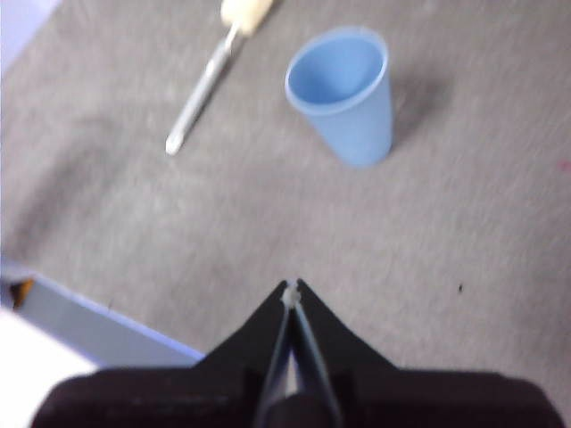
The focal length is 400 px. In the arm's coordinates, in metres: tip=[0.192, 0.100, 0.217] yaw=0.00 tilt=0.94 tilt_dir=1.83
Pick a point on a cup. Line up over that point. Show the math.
Cup: pixel (337, 75)
Spot straight below the gripper: (381, 380)
Gap right in the image ≈ -0.002 m
Gap up in the image ≈ 0.244 m
Image right, in the arm's axes = (cos(yaw), sin(yaw)) = (cos(0.00), sin(0.00)) = (1.000, 0.000)
Image up, in the arm's axes = (-sin(yaw), cos(yaw)) = (0.000, 1.000)
Move = gap right · image right + gap up · image up = -0.002 · (1.000, 0.000) + 0.244 · (0.000, 1.000) = (-0.002, 0.244) m
Target = tip + move = (0.192, 0.100) + (-0.002, 0.244) = (0.190, 0.344) m
Distance to move = √((-0.002)² + 0.244²) = 0.244 m
Lined up before the move (within 0.02 m)? 0.244 ≥ 0.02, so no
